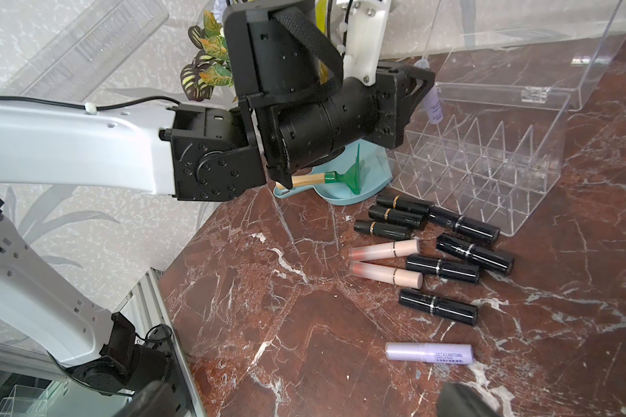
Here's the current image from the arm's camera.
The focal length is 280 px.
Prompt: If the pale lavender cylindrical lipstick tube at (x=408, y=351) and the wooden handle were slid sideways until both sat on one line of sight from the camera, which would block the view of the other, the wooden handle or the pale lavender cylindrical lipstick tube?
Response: the pale lavender cylindrical lipstick tube

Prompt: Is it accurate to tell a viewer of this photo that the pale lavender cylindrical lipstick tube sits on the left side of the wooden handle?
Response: no

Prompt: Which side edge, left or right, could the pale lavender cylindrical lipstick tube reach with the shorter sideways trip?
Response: right

